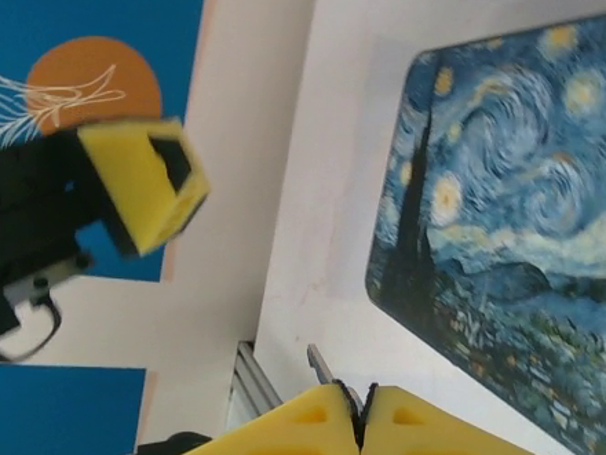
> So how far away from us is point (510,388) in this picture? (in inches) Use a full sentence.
The distance between the lens and point (510,388) is 6.8 inches.
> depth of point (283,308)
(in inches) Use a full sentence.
Point (283,308) sits 25.7 inches from the camera.
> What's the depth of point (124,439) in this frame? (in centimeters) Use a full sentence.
From where the picture was taken, point (124,439) is about 78.0 centimeters away.
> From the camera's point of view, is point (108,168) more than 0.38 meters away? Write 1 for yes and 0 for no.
0
